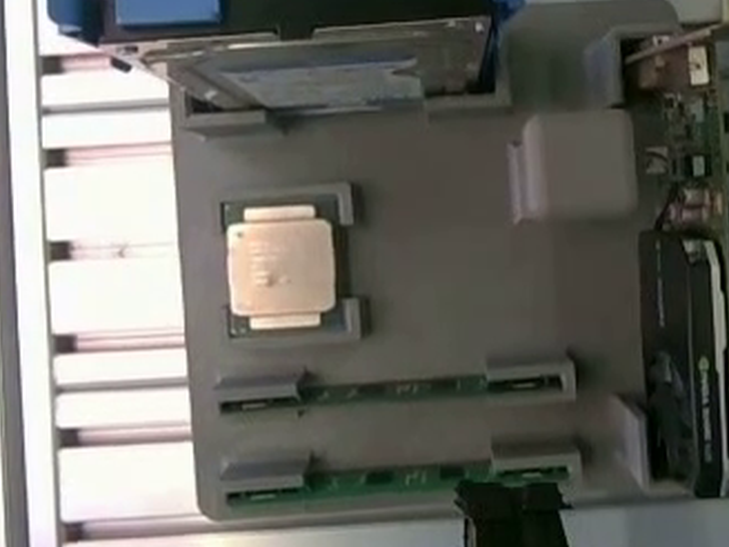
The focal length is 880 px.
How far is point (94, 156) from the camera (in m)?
0.378
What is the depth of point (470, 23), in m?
0.228
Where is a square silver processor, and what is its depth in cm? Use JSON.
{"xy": [278, 245], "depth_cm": 35.4}
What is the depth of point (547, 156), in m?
0.235
